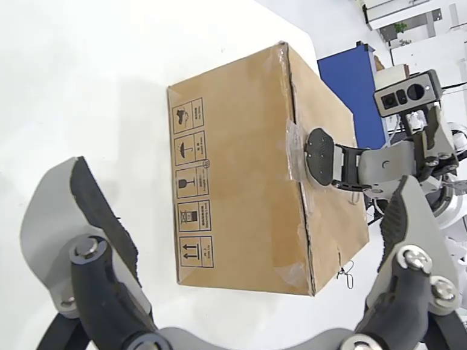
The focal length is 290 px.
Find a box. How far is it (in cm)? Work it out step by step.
Position in the image: (241, 178)
Endpoints: (261, 49), (274, 292)
Span in the image = √((274 - 261)² + (292 - 49)²) = 243 px
Physical span ≈ 24.1 cm
Distance = focal length × physical span / span in the image = 290 × 24.1 / 243 = 28.8 cm
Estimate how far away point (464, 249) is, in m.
0.355
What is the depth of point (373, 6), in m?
5.585
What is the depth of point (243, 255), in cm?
29.1
